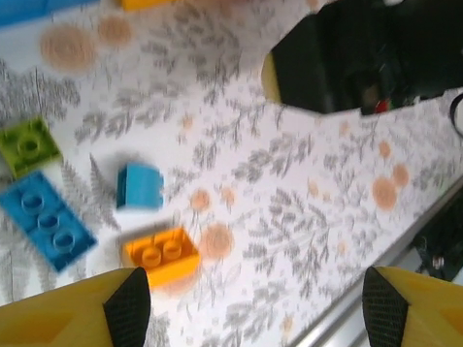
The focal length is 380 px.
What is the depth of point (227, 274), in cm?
32.1
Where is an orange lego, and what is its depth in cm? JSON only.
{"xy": [160, 253], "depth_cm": 27.3}
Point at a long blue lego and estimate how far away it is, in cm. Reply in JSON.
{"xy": [46, 217], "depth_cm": 24.6}
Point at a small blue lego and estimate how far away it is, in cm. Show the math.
Location: (140, 186)
Endpoints: (139, 163), (139, 209)
Size in the image = 209 - 163 = 46 px
Physical size: about 3.4 cm
Distance from the camera = focal length * physical size / size in the image = 380 * 3.4 / 46 = 28.1 cm
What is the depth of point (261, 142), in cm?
37.2
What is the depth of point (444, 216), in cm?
47.5
